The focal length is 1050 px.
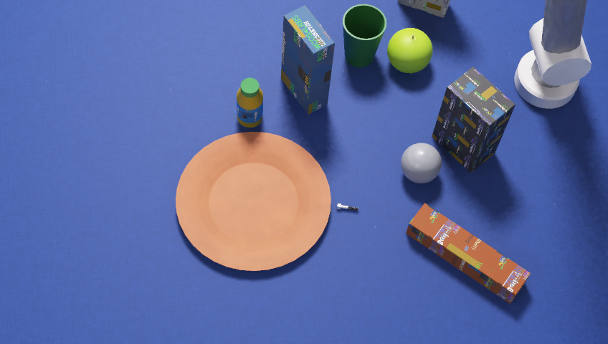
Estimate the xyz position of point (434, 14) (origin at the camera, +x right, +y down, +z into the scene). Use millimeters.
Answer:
(236, -286, 1910)

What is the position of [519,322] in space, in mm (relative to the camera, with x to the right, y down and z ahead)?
(336, 235, 1641)

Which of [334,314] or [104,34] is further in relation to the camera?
[104,34]

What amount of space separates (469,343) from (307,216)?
12.81 inches

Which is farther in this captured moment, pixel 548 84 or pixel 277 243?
pixel 548 84

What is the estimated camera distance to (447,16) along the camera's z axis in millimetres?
1910

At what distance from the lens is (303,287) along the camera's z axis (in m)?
1.653

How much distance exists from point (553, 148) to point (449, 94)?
24.9cm

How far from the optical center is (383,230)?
5.593 ft

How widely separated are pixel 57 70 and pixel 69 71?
0.021m

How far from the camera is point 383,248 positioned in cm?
169.0

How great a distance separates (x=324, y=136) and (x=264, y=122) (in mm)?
104

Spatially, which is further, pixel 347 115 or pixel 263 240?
pixel 347 115

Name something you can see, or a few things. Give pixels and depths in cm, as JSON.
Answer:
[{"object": "cup", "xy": [363, 28], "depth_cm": 183.7}, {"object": "plate", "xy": [253, 201], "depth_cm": 171.5}]

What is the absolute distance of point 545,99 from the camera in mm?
1800

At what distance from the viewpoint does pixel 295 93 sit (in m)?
1.801

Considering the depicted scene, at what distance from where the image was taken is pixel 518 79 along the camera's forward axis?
1.823 m

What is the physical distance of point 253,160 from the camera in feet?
5.736
